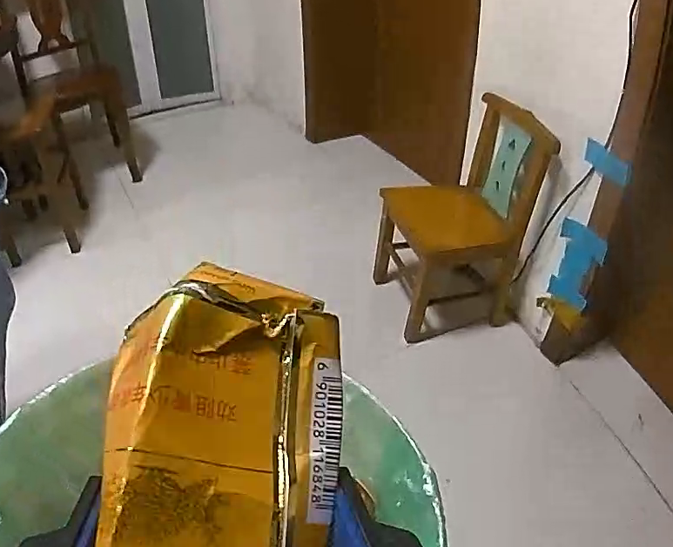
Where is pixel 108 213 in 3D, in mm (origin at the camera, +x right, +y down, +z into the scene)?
(-743, -216, 1660)

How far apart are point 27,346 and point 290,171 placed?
1.095m

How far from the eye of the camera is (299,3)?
1.788 m

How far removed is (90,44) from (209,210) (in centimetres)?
87.3

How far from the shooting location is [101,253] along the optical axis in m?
1.484

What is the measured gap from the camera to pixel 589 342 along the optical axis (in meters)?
1.252

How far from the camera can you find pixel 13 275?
54.89 inches

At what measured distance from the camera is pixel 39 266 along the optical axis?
1.435 metres

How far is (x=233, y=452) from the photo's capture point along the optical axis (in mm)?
96

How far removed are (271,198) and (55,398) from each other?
1532 millimetres

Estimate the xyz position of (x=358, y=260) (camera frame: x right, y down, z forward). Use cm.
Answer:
(6.1, -3.6, 148.8)

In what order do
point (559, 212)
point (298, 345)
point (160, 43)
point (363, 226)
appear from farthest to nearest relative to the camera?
point (160, 43)
point (363, 226)
point (559, 212)
point (298, 345)

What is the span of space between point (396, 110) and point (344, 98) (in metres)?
0.242

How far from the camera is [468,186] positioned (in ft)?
4.276

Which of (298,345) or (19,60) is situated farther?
(19,60)

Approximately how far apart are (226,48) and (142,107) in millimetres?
475

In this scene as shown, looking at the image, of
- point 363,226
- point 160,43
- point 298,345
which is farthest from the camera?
point 160,43

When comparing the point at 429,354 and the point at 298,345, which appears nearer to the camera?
the point at 298,345

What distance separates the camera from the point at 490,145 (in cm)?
121.3

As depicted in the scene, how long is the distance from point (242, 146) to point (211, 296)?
6.742 ft

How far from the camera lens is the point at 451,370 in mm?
1186

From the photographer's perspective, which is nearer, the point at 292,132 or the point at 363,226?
the point at 363,226

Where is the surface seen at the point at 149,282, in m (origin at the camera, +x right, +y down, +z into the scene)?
(-0.503, 0.018, 1.388)
